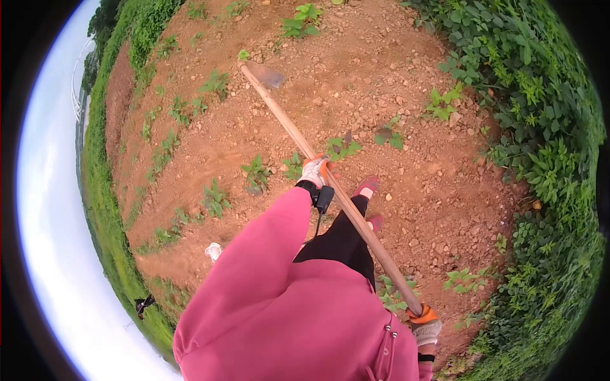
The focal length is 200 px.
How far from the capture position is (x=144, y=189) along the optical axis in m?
1.821

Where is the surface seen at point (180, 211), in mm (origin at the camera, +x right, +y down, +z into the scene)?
(-1261, 212, 1499)

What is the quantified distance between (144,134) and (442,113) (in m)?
2.967

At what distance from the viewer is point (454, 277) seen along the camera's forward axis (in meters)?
0.834

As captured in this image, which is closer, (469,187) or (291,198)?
(291,198)

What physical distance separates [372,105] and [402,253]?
0.839 m

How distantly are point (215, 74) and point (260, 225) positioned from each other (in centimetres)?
133.7

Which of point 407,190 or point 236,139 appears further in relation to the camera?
point 236,139

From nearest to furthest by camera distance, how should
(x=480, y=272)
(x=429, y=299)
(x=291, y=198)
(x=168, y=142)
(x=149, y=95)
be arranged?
1. (x=291, y=198)
2. (x=480, y=272)
3. (x=429, y=299)
4. (x=168, y=142)
5. (x=149, y=95)

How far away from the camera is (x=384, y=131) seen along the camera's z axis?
832 mm

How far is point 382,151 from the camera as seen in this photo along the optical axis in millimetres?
954

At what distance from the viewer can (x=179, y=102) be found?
1186mm

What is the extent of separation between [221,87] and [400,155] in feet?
4.151

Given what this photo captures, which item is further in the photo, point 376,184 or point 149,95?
point 149,95

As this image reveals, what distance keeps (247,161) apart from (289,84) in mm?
586

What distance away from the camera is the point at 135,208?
2.117 m

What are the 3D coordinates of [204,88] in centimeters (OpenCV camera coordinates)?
(-82.7, -74.8, 114.4)

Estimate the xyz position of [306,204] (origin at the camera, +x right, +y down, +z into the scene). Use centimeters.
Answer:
(-1.9, 3.4, 43.5)

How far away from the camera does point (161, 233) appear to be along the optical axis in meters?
1.602

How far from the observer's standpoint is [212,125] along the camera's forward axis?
4.298 feet

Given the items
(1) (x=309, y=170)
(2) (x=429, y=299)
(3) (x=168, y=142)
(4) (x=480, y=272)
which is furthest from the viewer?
(3) (x=168, y=142)

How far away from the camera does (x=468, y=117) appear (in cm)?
75.5

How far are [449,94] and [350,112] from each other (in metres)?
0.541
